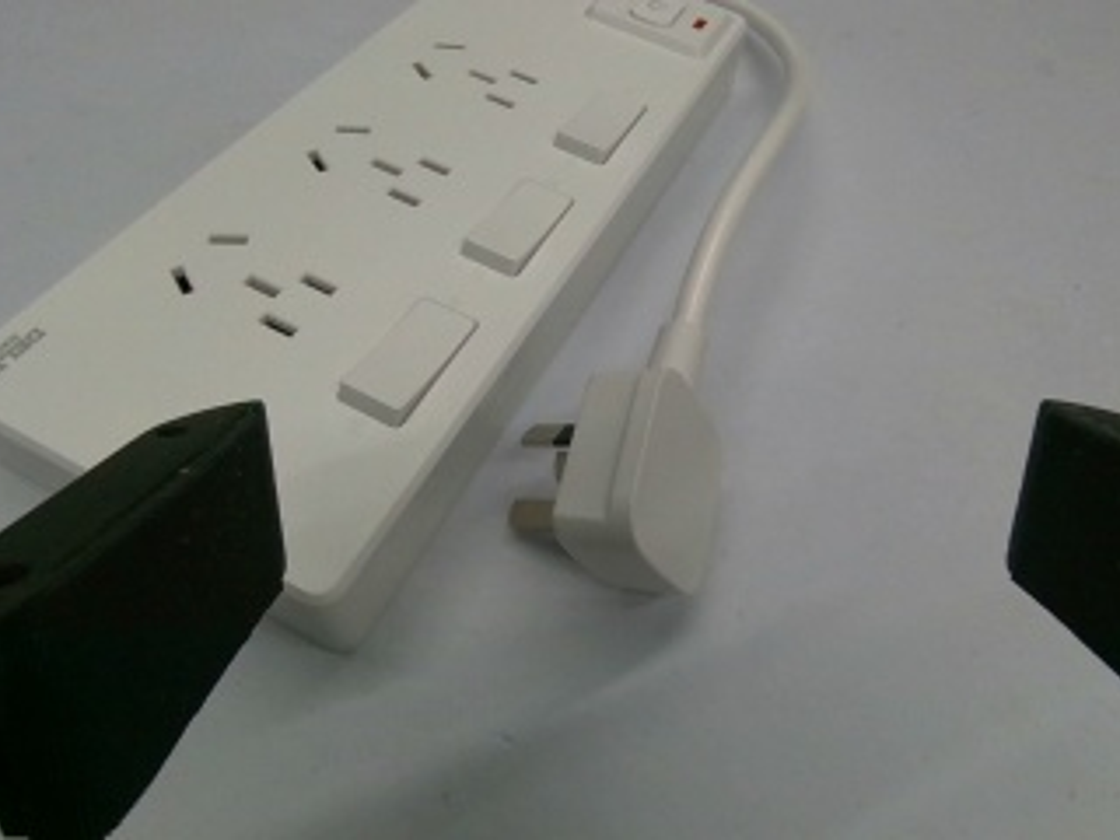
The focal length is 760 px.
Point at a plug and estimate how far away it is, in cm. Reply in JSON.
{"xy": [628, 516], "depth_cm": 12.5}
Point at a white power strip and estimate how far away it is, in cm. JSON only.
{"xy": [355, 281], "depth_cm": 15.6}
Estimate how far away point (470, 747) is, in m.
0.133
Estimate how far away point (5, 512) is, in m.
0.146
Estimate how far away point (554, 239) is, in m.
0.170
